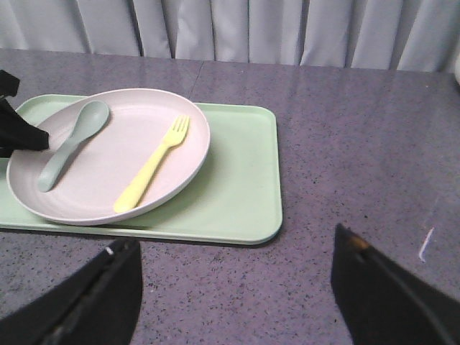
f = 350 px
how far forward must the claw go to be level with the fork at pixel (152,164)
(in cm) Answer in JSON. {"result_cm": 30.2}
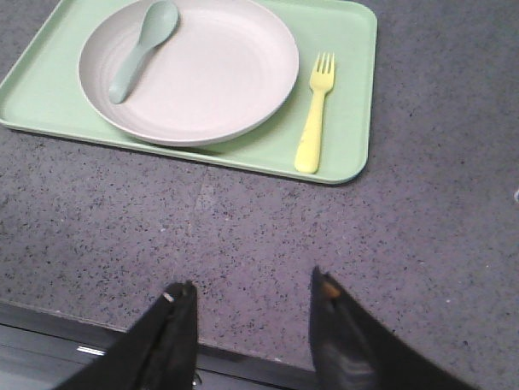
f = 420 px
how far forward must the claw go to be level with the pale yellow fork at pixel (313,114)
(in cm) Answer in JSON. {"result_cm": 32.2}
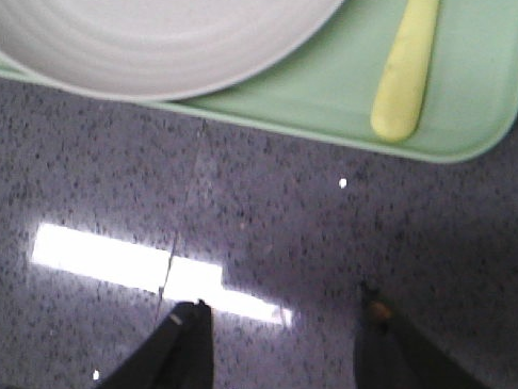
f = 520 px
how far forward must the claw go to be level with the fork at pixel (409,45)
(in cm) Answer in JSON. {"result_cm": 16.2}
